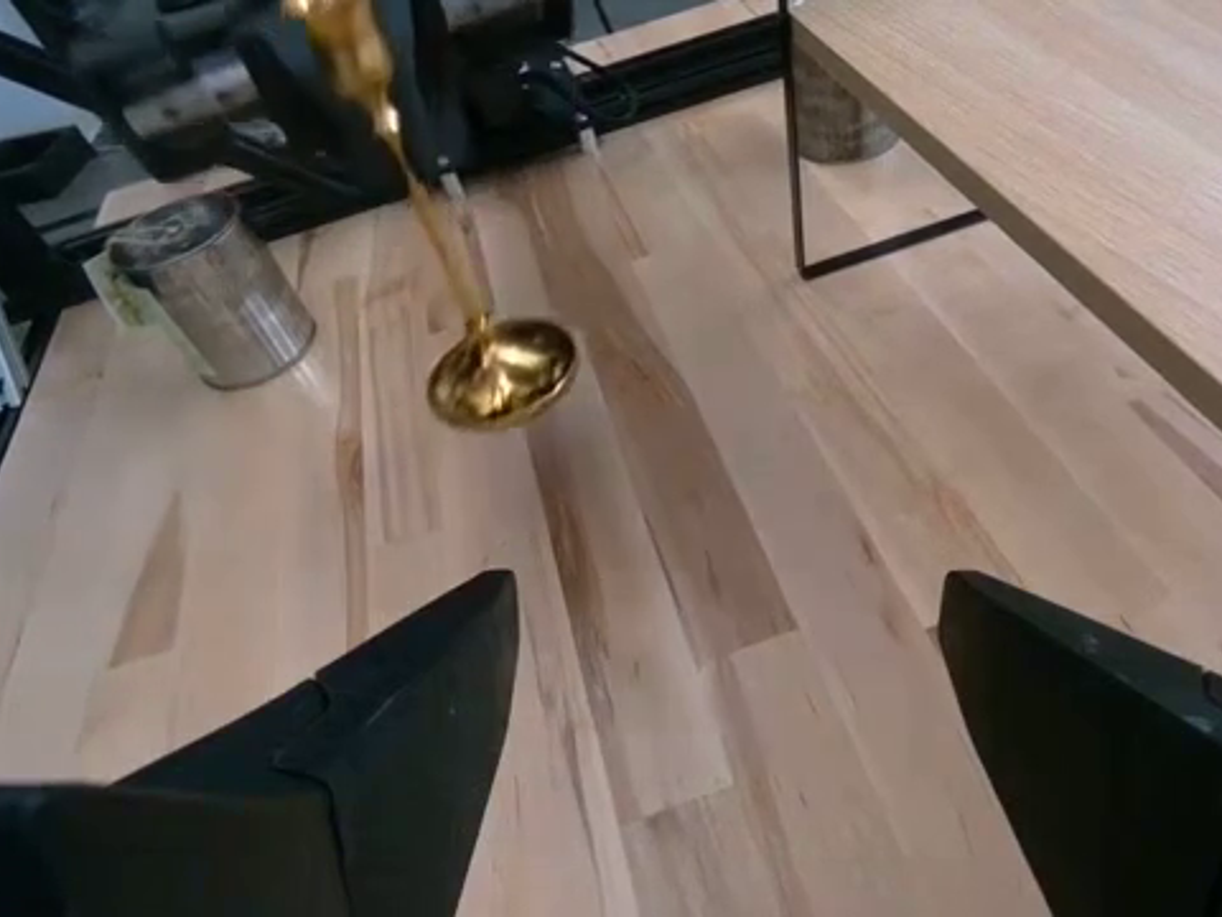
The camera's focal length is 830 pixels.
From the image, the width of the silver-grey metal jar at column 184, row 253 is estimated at 6.8 cm.
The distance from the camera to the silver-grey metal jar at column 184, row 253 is 45.5 cm.
